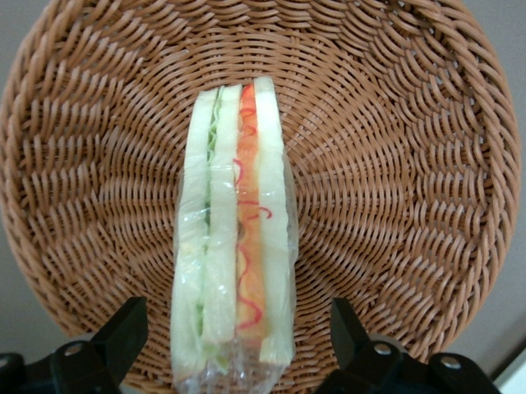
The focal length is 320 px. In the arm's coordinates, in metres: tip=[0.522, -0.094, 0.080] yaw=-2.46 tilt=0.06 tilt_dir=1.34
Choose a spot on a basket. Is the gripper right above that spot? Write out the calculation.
Basket: at (400, 131)
Going straight down, the gripper lands at: (241, 303)
Gap right in the picture: about 0.098 m
Gap up in the picture: about 0.086 m
Picture right, in the arm's axes = (cos(yaw), sin(yaw)) = (cos(-2.46), sin(-2.46)) = (-0.777, -0.630)
Picture up, in the arm's axes = (-sin(yaw), cos(yaw)) = (0.630, -0.777)
Move = gap right * picture right + gap up * picture up = 0.098 * (-0.777, -0.630) + 0.086 * (0.630, -0.777) = (-0.022, -0.129) m
New position = tip + move = (0.522, -0.094) + (-0.022, -0.129) = (0.500, -0.223) m
Length of the move = sqrt((-0.022)^2 + (-0.129)^2) = 0.131 m
Lined up (within 0.02 m)? 0.131 >= 0.02, so no
